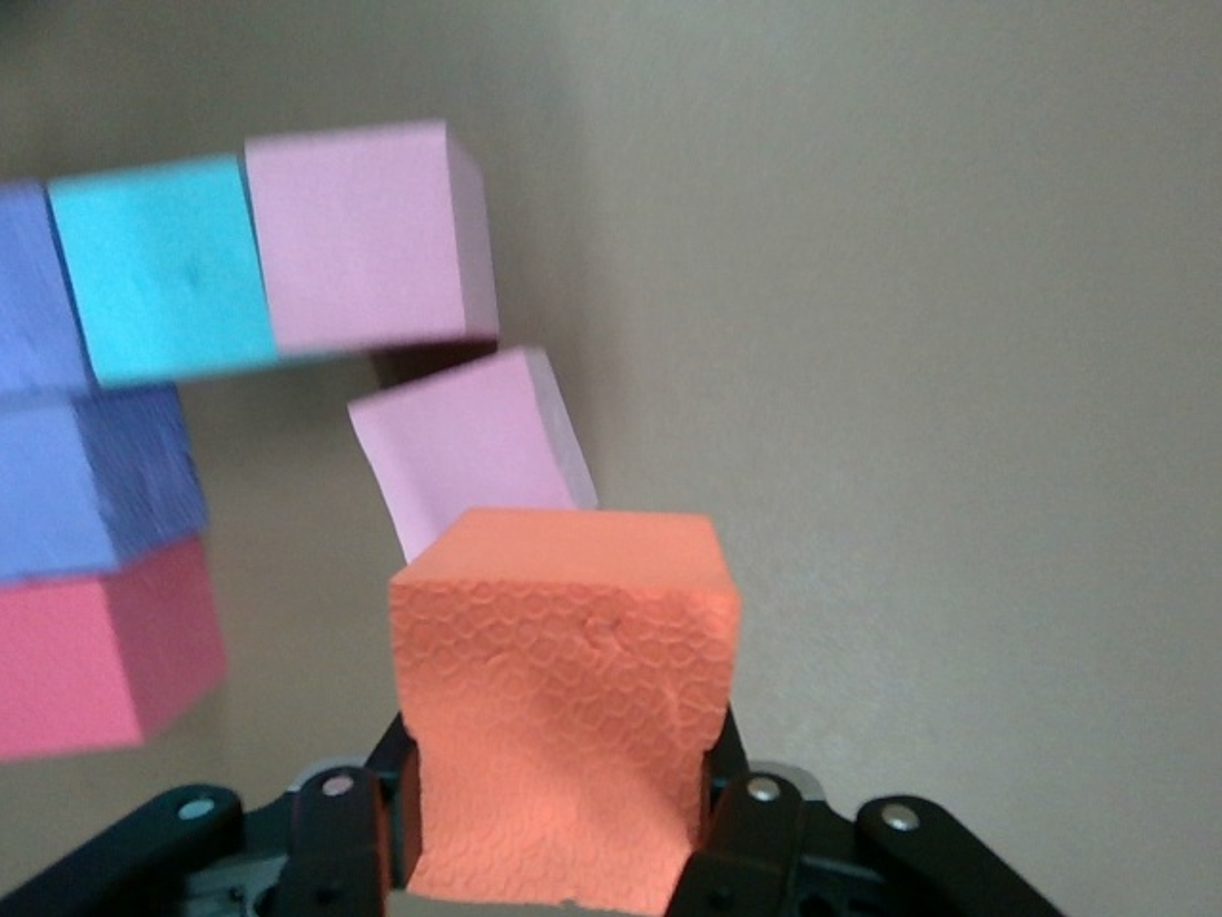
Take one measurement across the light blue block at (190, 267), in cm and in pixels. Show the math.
Physical size: about 5.8 cm
Opposite edges: (74, 290), (255, 255)
Size in the image = sqrt((255 - 74)^2 + (290 - 255)^2) = 184 px
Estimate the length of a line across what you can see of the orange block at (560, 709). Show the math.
Physical size: about 5.5 cm
Opposite edges: (400, 702), (722, 717)
Size in the image = sqrt((722 - 400)^2 + (717 - 702)^2) = 322 px
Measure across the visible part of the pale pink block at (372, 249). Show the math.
Physical size: about 6.2 cm
Opposite edges: (361, 128), (382, 345)
Size in the image = sqrt((382 - 361)^2 + (345 - 128)^2) = 218 px
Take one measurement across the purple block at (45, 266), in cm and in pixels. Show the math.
Physical size: about 5.7 cm
Opposite edges: (45, 199), (45, 390)
Size in the image = 390 - 199 = 191 px
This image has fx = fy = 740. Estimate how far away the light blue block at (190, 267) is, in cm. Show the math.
Depth = focal length * physical size / size in the image = 740 * 5.8 / 184 = 23.3 cm
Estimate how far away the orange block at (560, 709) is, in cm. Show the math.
Depth = focal length * physical size / size in the image = 740 * 5.5 / 322 = 12.6 cm
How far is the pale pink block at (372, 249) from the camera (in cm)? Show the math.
Depth = focal length * physical size / size in the image = 740 * 6.2 / 218 = 21.0 cm
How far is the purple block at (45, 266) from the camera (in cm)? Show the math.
Depth = focal length * physical size / size in the image = 740 * 5.7 / 191 = 22.1 cm
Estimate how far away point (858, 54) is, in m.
0.263
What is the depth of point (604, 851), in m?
0.131
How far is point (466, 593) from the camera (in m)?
0.122
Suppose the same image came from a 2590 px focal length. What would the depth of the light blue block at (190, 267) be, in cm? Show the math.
Depth = focal length * physical size / size in the image = 2590 * 5.8 / 184 = 81.6 cm
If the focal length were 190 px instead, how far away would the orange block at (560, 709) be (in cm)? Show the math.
Depth = focal length * physical size / size in the image = 190 * 5.5 / 322 = 3.2 cm
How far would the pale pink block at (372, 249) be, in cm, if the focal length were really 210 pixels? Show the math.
Depth = focal length * physical size / size in the image = 210 * 6.2 / 218 = 6.0 cm
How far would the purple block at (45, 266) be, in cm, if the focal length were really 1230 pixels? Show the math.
Depth = focal length * physical size / size in the image = 1230 * 5.7 / 191 = 36.7 cm
